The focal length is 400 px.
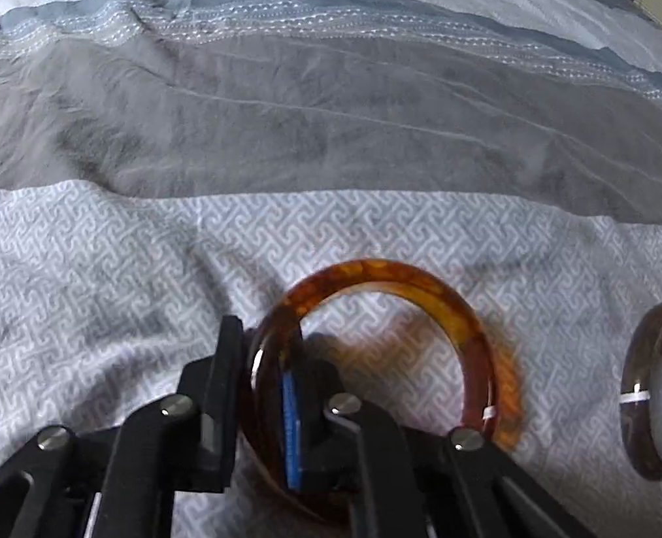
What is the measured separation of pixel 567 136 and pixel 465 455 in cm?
20.4

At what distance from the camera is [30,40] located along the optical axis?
8.30 inches

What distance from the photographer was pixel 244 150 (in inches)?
6.24

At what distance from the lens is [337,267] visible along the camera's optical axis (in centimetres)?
11.4

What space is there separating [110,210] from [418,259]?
112 mm

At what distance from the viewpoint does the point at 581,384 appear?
0.121 m

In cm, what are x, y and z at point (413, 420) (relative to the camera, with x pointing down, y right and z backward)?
(4.5, 2.5, -11.1)

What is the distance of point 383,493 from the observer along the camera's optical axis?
6.0 centimetres

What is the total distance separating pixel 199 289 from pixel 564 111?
0.807 feet

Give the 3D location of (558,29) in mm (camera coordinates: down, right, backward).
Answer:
(-247, 266, -333)

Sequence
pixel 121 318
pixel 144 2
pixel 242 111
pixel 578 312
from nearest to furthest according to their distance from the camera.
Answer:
pixel 121 318 → pixel 578 312 → pixel 242 111 → pixel 144 2

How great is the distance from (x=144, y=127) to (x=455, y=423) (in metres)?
0.175

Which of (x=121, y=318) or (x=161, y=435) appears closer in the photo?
(x=161, y=435)

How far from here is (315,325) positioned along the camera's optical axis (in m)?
0.123

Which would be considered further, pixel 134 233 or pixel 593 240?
pixel 593 240

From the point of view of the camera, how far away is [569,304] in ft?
0.448

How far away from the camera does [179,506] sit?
0.087m
